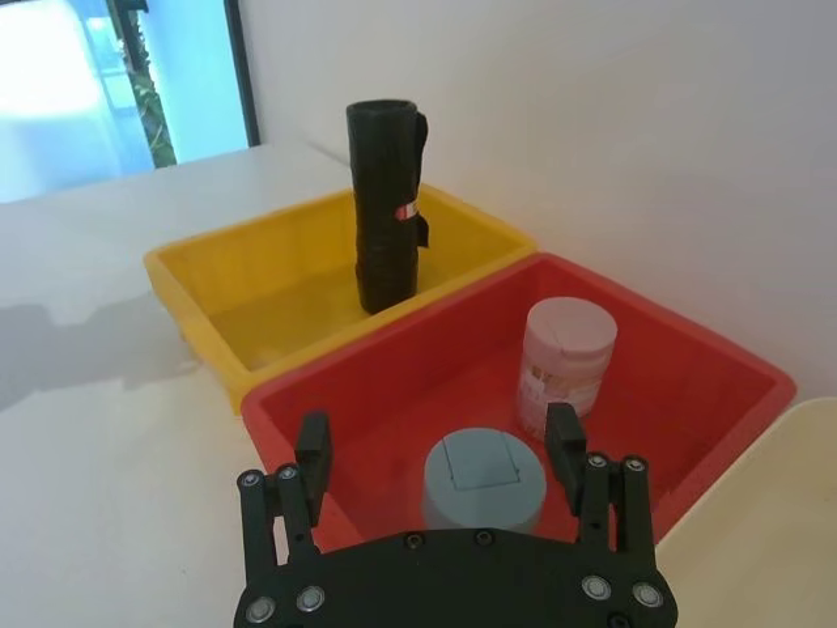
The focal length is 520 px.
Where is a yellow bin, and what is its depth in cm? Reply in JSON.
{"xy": [234, 270], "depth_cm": 39.6}
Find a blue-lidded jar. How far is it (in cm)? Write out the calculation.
Pixel: (484, 478)
Endpoints: (424, 476), (545, 481)
Apparent size = sqrt((545 - 424)**2 + (481 - 476)**2) = 121 px
Real size ~ 4.7 cm
Distance = focal length * real size / apparent size = 520 * 4.7 / 121 = 20.2 cm
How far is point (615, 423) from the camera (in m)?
0.32
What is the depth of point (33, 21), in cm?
149.6
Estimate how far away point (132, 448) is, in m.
0.31
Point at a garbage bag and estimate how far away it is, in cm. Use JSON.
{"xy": [386, 208], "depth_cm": 35.1}
